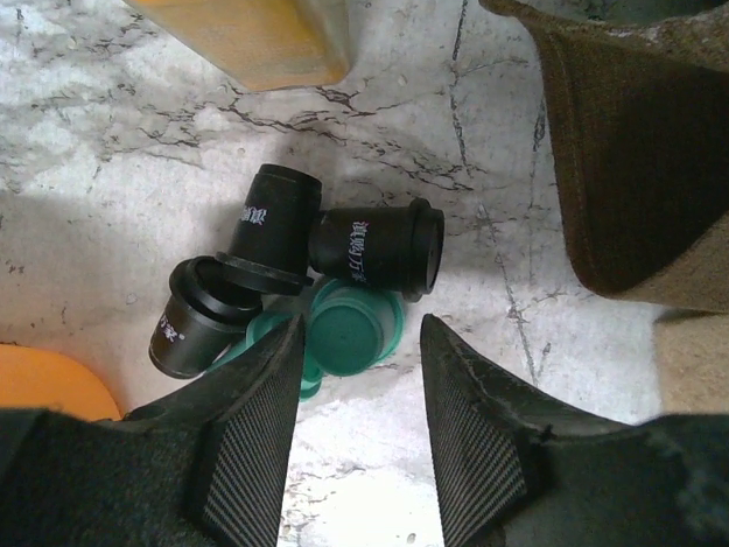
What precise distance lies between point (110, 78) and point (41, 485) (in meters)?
0.20

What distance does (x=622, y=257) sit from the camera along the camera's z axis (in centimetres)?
16.1

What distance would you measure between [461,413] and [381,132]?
0.12 m

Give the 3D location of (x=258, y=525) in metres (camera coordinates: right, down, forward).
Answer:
(-0.020, 0.048, 0.087)

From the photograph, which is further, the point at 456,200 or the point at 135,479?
the point at 456,200

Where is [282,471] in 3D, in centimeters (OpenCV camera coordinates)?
(-2.0, 4.8, 11.0)

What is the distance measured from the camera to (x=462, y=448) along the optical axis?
0.251 feet

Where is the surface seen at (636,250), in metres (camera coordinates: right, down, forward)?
(0.096, -0.008, 0.160)

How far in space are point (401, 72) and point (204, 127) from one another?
0.269 ft

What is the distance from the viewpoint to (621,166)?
158mm

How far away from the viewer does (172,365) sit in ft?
0.57

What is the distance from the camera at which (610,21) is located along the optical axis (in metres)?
0.16

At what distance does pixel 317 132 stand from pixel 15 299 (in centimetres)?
15.8

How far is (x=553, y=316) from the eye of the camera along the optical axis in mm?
175

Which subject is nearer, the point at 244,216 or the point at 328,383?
the point at 244,216

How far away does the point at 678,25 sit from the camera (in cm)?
9.3

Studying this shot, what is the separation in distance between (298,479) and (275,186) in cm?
12.7

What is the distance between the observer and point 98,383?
7.82 inches

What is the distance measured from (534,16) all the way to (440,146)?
55 mm

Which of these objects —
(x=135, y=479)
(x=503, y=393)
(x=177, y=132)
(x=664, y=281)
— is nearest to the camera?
(x=135, y=479)

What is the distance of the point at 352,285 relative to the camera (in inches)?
6.51

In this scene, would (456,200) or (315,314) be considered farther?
(456,200)

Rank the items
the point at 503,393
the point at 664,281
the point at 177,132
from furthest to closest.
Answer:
the point at 177,132 > the point at 664,281 > the point at 503,393
